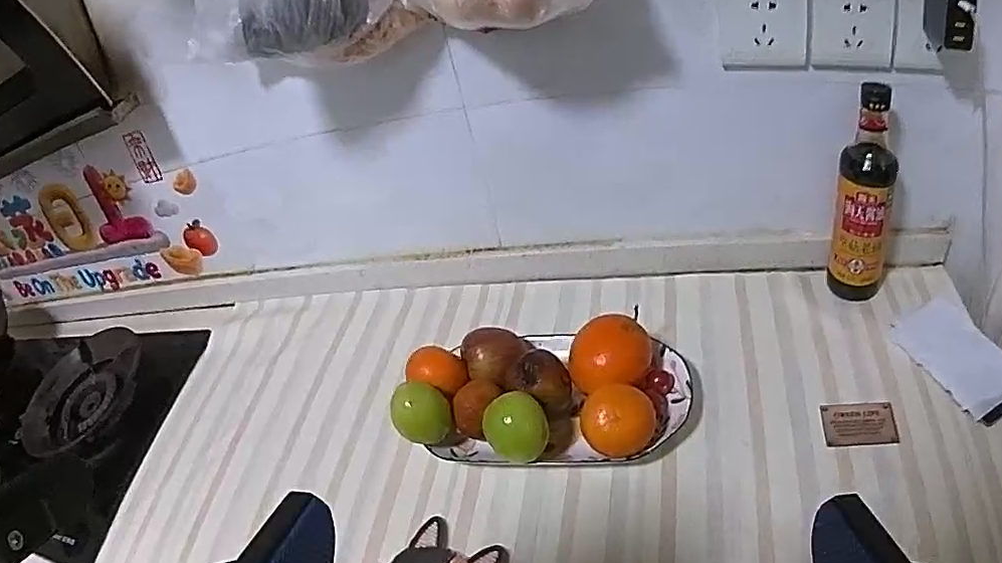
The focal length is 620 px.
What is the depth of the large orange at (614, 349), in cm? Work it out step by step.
True size ≈ 7.9 cm
Opposite edges: (568, 360), (652, 341)
Size in pixels = √((652 − 568)² + (360 − 341)²) = 86 px
Depth = focal length × true size / size in pixels = 620 × 7.9 / 86 = 57.0 cm
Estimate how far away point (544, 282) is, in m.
0.758
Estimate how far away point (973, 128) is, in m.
0.557
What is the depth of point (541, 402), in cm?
55.6
